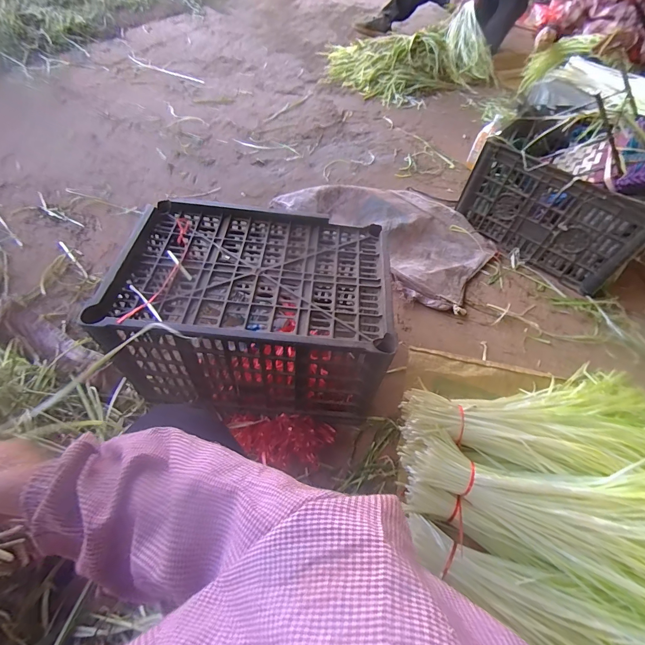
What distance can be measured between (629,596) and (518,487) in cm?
20.9

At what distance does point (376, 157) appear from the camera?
1454mm

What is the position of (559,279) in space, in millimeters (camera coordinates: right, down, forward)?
(734, -134, 1095)

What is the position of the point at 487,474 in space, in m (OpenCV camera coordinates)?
(0.288, 0.265, 0.615)

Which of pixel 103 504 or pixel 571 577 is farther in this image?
pixel 571 577

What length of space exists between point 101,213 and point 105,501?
44.08 inches

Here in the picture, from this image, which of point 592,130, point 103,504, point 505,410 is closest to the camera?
point 103,504

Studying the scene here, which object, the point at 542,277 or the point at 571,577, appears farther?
the point at 542,277

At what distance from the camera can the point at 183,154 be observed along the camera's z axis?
1381 mm

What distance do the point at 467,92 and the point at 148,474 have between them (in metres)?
2.418

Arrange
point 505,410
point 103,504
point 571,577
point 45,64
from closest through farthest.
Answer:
point 103,504
point 571,577
point 505,410
point 45,64

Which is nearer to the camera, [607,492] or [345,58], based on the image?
[607,492]

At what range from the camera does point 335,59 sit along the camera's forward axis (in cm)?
200.9

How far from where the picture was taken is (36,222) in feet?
3.517

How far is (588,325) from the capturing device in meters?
1.010

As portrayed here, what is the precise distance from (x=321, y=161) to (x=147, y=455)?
135.8cm

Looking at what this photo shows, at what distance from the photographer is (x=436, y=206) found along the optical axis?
120.3cm

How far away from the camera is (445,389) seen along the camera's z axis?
849 mm

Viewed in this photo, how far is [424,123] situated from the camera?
1661 mm

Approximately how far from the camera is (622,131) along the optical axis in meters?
0.943

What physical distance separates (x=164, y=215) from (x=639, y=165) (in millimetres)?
1135

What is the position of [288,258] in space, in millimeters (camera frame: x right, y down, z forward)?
(-67, -126, 701)

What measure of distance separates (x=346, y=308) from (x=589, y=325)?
0.812m
